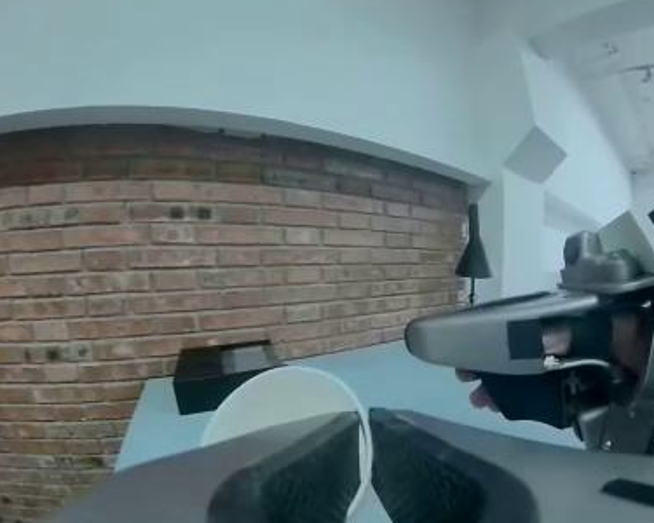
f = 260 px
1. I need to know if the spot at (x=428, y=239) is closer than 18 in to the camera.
No
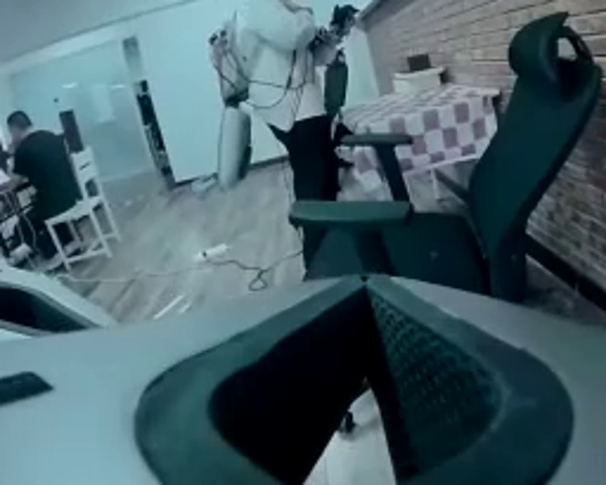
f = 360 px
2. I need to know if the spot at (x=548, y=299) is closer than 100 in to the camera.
Yes
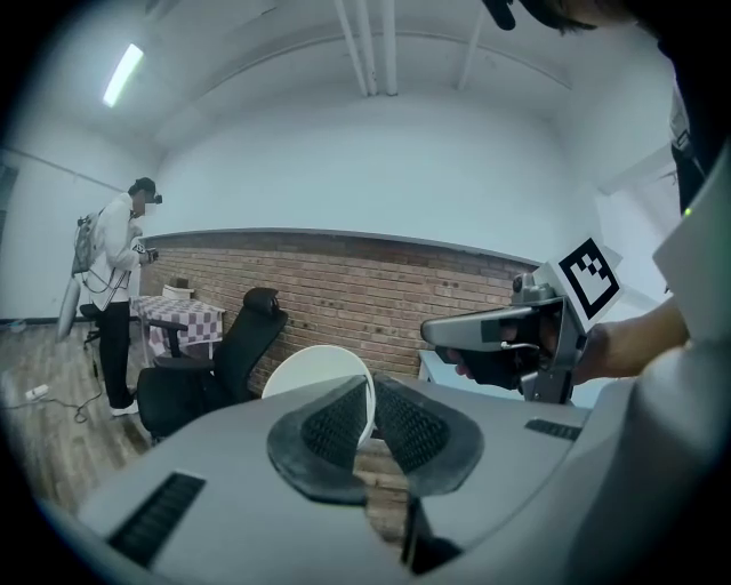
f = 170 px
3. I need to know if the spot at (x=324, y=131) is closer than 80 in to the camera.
Yes
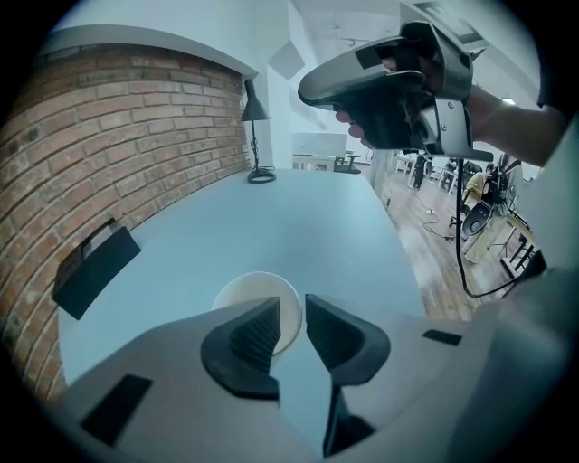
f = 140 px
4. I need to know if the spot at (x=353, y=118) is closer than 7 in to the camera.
Yes
